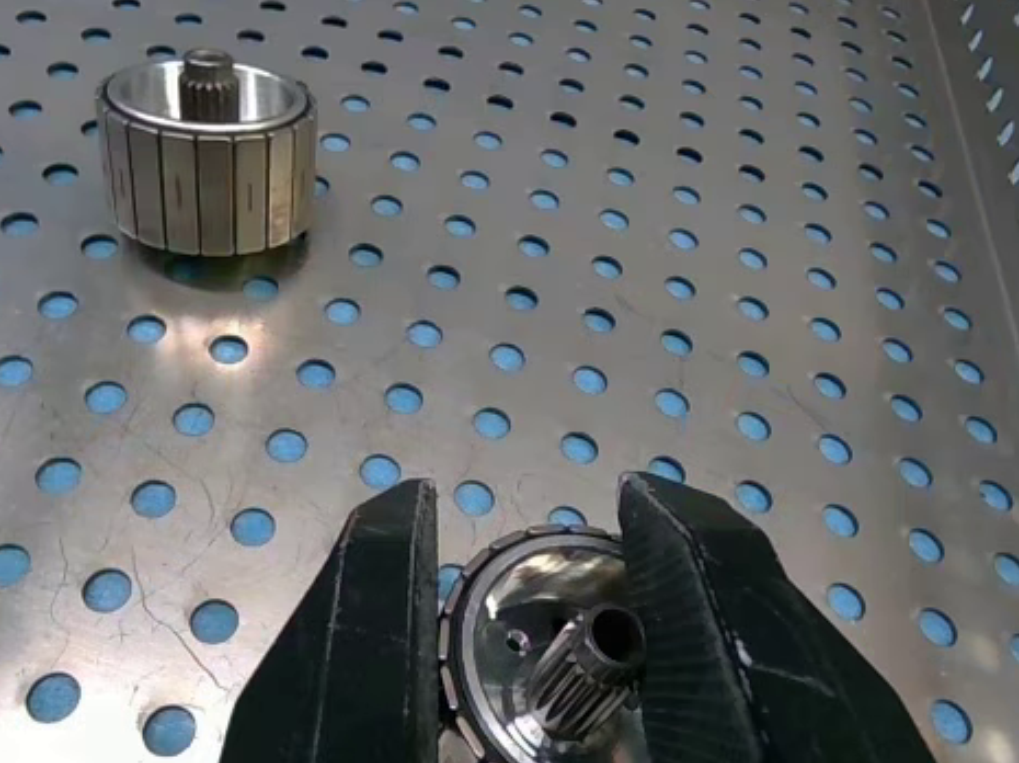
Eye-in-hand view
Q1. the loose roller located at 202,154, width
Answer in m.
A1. 0.037 m

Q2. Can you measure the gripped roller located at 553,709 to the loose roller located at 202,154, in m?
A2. 0.103 m

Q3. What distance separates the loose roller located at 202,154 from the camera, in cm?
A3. 14.1 cm

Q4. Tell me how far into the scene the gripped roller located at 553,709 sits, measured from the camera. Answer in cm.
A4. 8.7 cm

